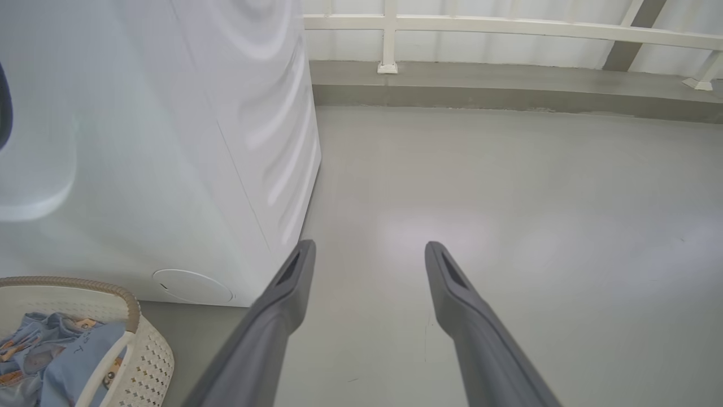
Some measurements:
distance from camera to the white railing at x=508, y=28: 0.83 m.
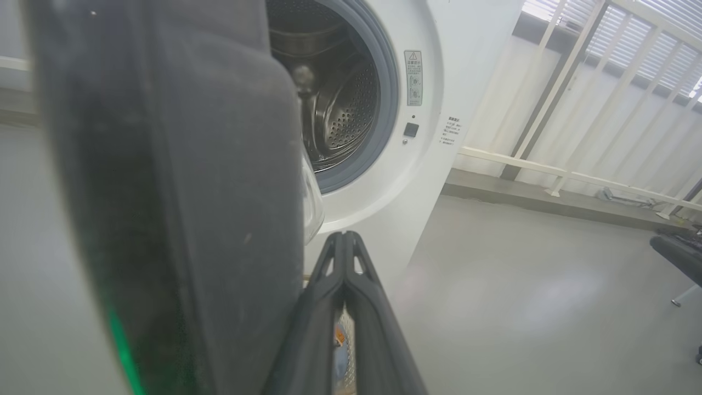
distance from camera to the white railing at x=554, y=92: 1.28 m.
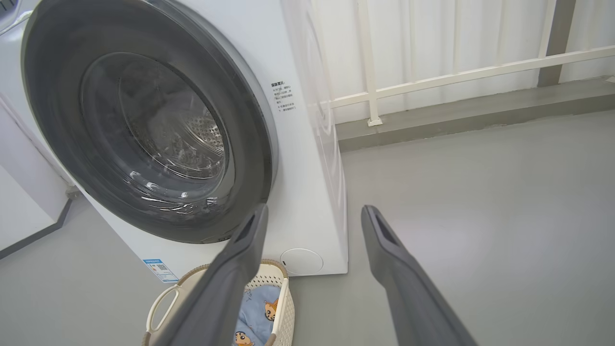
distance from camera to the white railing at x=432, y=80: 1.07 m.
